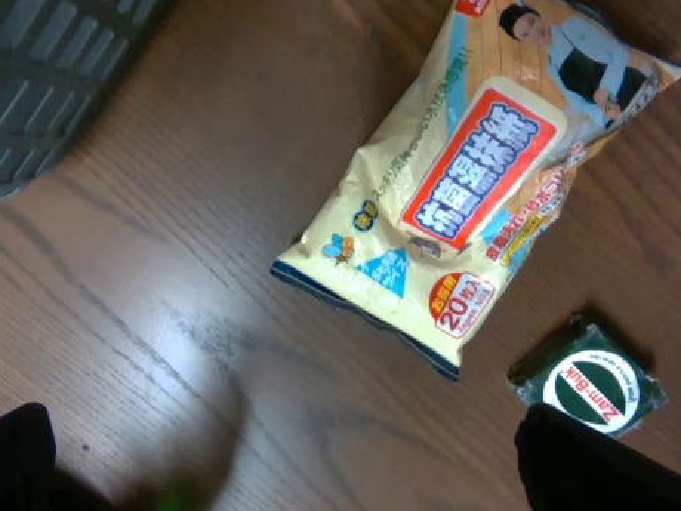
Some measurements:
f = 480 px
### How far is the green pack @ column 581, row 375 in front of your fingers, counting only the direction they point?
About 0.16 m

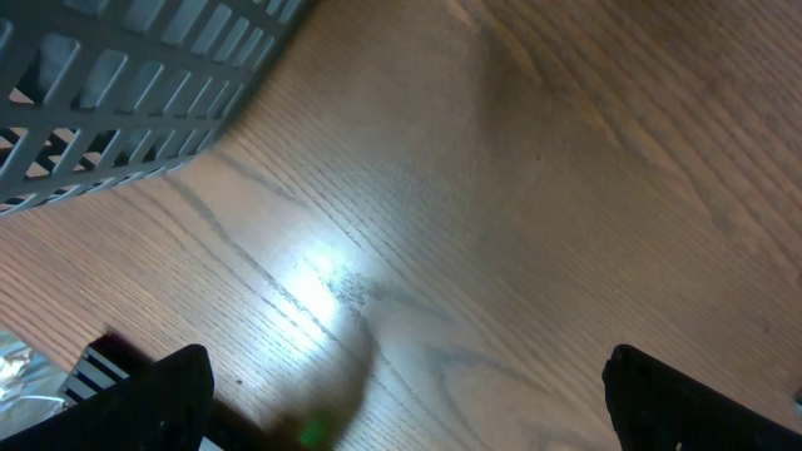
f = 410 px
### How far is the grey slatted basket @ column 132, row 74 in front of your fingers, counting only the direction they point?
About 0.11 m

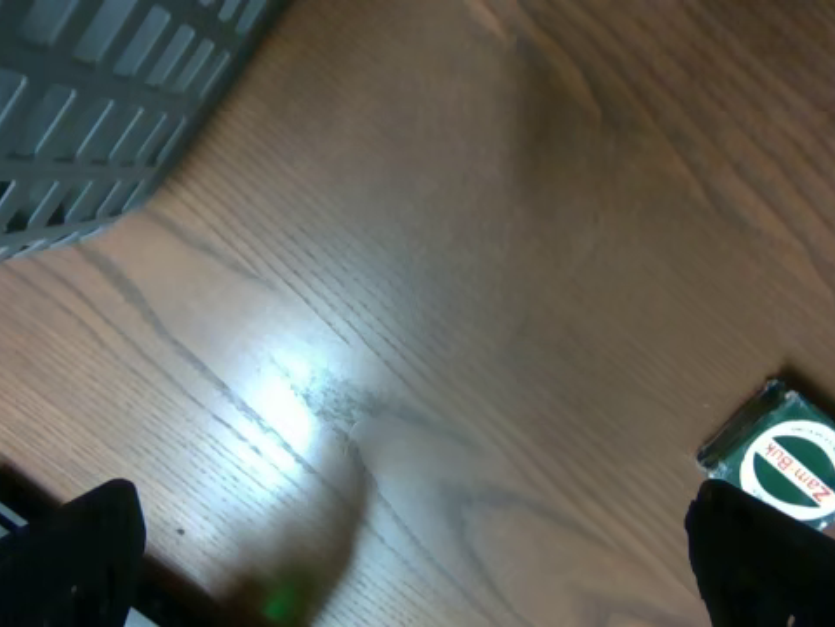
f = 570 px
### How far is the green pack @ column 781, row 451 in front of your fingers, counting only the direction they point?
About 0.16 m

